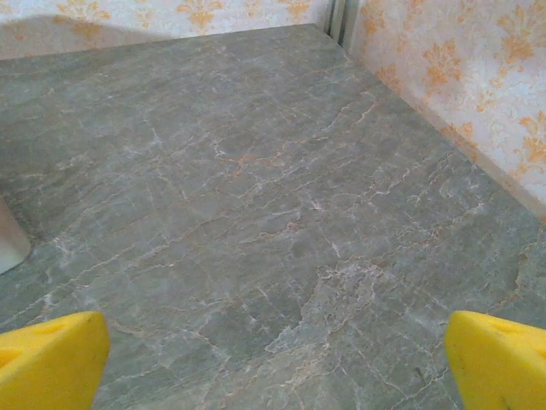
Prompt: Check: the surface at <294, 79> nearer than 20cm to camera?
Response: no

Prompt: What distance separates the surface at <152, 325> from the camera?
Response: 19.8cm.

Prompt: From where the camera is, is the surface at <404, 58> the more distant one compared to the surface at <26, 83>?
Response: yes

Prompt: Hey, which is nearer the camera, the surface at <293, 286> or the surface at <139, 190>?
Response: The closer one is the surface at <293, 286>.

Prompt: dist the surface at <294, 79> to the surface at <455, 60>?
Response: Straight line: 17.6cm.

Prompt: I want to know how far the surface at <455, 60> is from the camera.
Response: It's 35.7cm away.

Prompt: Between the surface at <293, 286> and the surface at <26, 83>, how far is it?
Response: Best guess: 36.6cm.

